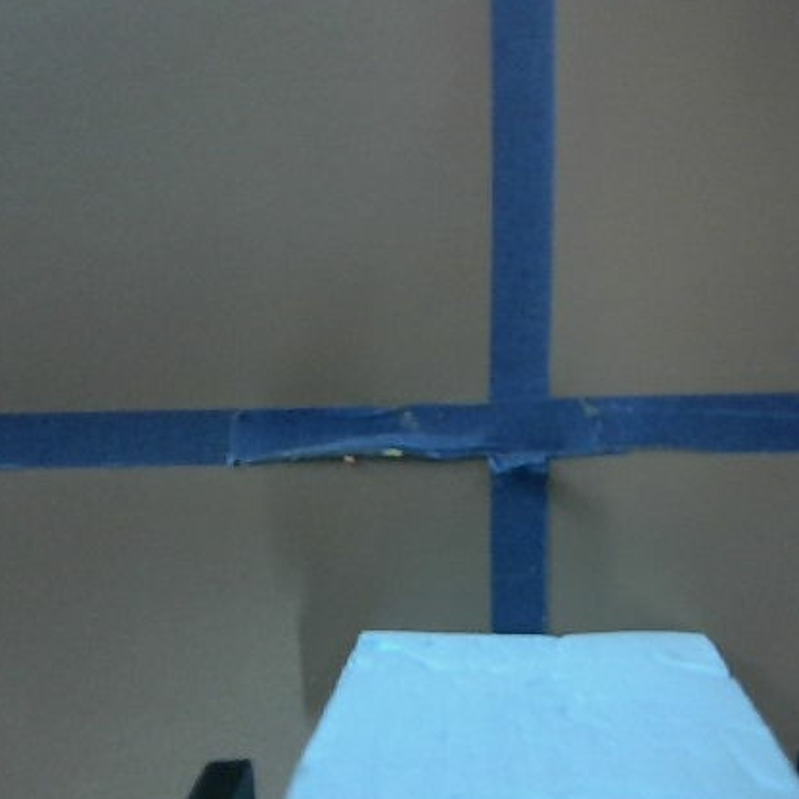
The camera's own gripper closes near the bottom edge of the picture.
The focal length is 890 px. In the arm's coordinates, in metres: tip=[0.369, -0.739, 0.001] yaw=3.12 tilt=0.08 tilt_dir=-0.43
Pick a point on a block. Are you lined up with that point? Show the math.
Block: pixel (596, 771)
Where the gripper would land: (519, 775)
Error right in the image ≈ 0.009 m
Error up in the image ≈ 0.024 m
Image right, in the arm's axes = (cos(yaw), sin(yaw)) = (cos(3.12), sin(3.12)) = (-1.000, 0.022)
Image up, in the arm's axes = (-sin(yaw), cos(yaw)) = (-0.022, -1.000)
Move = error right × image right + error up × image up = 0.009 × (-1.000, 0.022) + 0.024 × (-0.022, -1.000) = (-0.010, -0.024) m
New position = tip + move = (0.369, -0.739) + (-0.010, -0.024) = (0.359, -0.763) m
Distance to move = √((-0.010)² + (-0.024)²) = 0.026 m
Lined up (within 0.02 m)? 0.026 ≥ 0.02, so no
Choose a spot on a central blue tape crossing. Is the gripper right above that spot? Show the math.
Central blue tape crossing: pixel (524, 104)
Where the gripper would land: (519, 775)
Error right in the image ≈ 0.003 m
Error up in the image ≈ 0.115 m
Image right, in the arm's axes = (cos(yaw), sin(yaw)) = (cos(3.12), sin(3.12)) = (-1.000, 0.022)
Image up, in the arm's axes = (-sin(yaw), cos(yaw)) = (-0.022, -1.000)
Move = error right × image right + error up × image up = 0.003 × (-1.000, 0.022) + 0.115 × (-0.022, -1.000) = (-0.006, -0.115) m
New position = tip + move = (0.369, -0.739) + (-0.006, -0.115) = (0.363, -0.854) m
Distance to move = √((-0.006)² + (-0.115)²) = 0.115 m
Lined up (within 0.02 m)? 0.115 ≥ 0.02, so no
